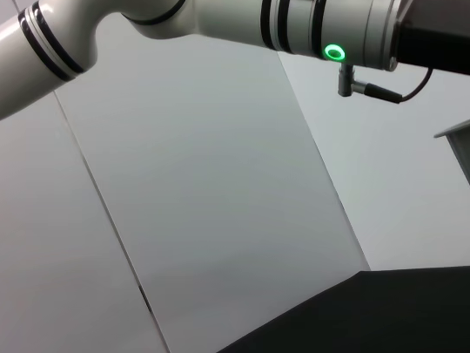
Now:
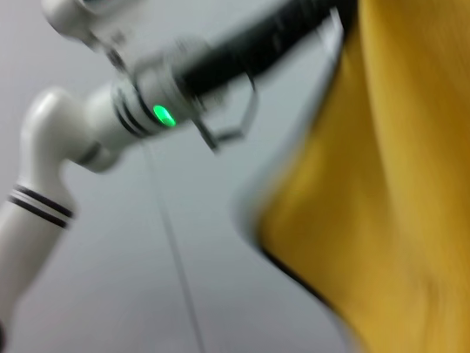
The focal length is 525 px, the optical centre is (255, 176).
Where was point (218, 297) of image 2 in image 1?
[127, 201]
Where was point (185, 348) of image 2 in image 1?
[100, 255]
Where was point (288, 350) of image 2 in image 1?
[208, 244]
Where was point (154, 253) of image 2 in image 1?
[49, 163]
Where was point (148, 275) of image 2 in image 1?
[46, 187]
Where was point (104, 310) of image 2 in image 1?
[2, 229]
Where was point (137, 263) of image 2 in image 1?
[31, 176]
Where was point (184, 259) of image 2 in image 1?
[85, 166]
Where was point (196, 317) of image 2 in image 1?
[107, 224]
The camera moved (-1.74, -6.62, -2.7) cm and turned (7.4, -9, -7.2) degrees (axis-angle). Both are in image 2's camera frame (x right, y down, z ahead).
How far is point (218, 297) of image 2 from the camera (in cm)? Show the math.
Same point in image 1: (127, 201)
Lens distortion: small
Corrected for the turn = (127, 201) rotated by (-7.4, 9, 7.2) degrees = (204, 257)
Parallax in y = 257 − 297 = -40 px
Pixels from centre = 257 − 176 = 81 px
Depth = (focal length × move down − pixels from centre × move ahead) / parallax = (525 × (-6.62) − 81 × (-2.7)) / (-40) = (-3475.5 − (-218.7)) / (-40) = -3256.8 / (-40) = 81.4 cm
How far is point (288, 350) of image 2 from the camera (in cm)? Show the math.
Same point in image 1: (208, 244)
Lens distortion: small
Corrected for the turn = (208, 244) rotated by (-7.4, 9, 7.2) degrees = (278, 313)
Parallax in y = 313 − 350 = -37 px
Pixels from centre = 313 − 176 = 137 px
Depth = (focal length × move down − pixels from centre × move ahead) / parallax = (525 × (-6.62) − 137 × (-2.7)) / (-37) = (-3475.5 − (-369.9)) / (-37) = -3105.6 / (-37) = 83.9 cm
